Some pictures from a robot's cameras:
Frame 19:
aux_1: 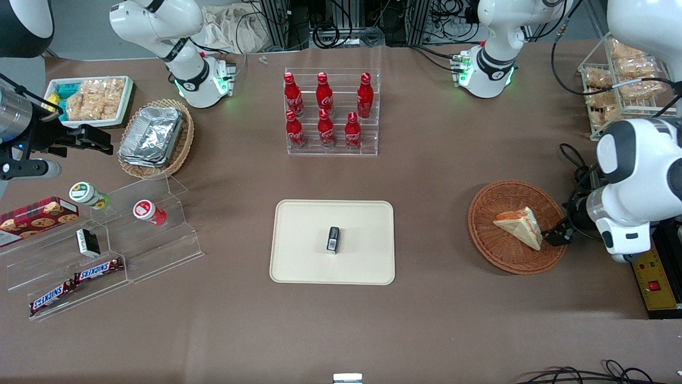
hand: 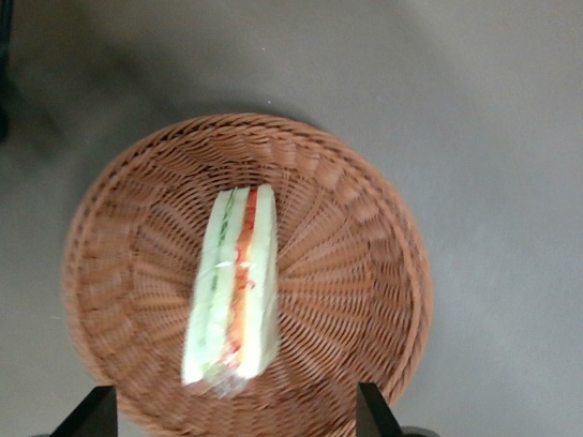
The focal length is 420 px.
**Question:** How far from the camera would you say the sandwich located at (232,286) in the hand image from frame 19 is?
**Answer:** Approximately 11.1 inches

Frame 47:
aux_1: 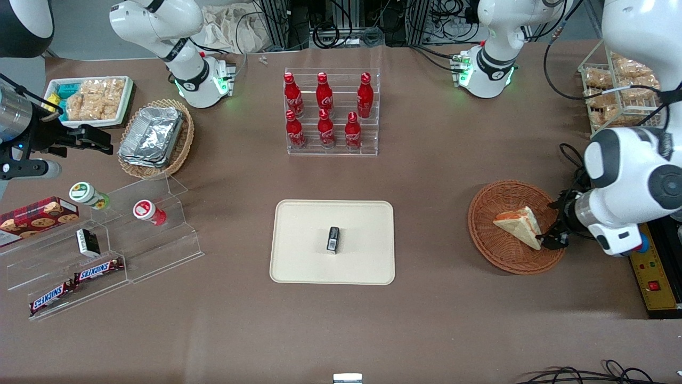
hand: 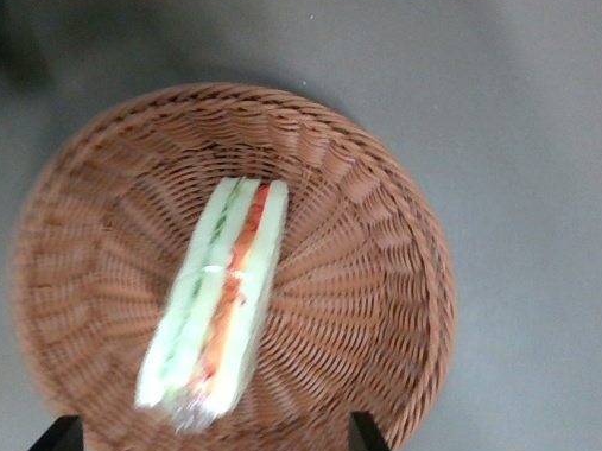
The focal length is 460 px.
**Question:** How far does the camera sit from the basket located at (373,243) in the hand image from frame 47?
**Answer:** Approximately 12.6 inches

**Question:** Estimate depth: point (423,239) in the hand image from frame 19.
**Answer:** Approximately 14.1 inches

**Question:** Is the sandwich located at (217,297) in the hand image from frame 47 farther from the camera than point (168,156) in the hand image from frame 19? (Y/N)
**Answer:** N

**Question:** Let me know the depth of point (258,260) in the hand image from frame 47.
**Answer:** Approximately 10.6 inches

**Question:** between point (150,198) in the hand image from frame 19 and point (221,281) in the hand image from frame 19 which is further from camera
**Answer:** Point (150,198) in the hand image from frame 19

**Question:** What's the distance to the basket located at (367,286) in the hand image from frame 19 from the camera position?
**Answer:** Approximately 14.1 inches

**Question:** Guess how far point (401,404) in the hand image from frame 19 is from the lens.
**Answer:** Approximately 15.3 inches

